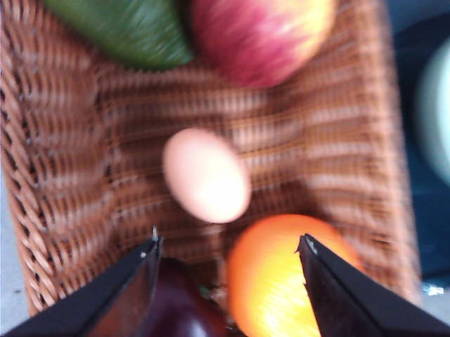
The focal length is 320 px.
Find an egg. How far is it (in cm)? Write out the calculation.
Pixel: (205, 176)
Edges: (177, 133), (235, 219)
Span in pixels = √((235 - 177)² + (219 - 133)²) = 104 px
True span ≈ 5.9 cm
Distance from the camera = focal length × true span / span in pixels = 320 × 5.9 / 104 = 18.2 cm
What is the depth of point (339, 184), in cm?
20.1
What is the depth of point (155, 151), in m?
0.206
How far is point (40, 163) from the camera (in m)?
0.152
